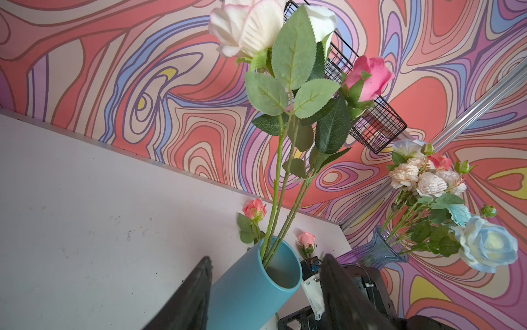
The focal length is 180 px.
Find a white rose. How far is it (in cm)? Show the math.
Position in the image: (432, 186)
Edges: (430, 196), (434, 174)
Size in the image = √((434 - 430)² + (196 - 174)²) = 22 px
True size ≈ 5.3 cm
Distance = focal length · true size / size in the image = 180 · 5.3 / 22 = 43.4 cm
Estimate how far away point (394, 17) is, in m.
0.48
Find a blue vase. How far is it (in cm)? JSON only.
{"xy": [249, 292], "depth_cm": 23.0}
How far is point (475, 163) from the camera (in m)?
0.62
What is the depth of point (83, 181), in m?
0.39
